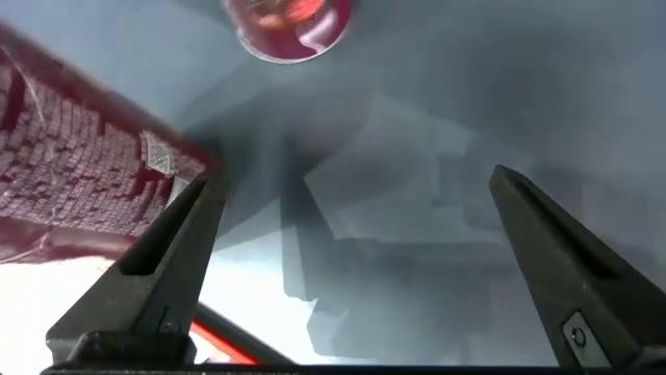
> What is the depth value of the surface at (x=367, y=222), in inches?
6.2
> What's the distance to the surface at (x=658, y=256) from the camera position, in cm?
14.3
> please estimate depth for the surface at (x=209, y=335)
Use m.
0.156
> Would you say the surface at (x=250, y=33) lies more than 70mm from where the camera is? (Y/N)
Y.
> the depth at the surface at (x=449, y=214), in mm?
154
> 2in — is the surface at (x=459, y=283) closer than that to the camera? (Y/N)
N.
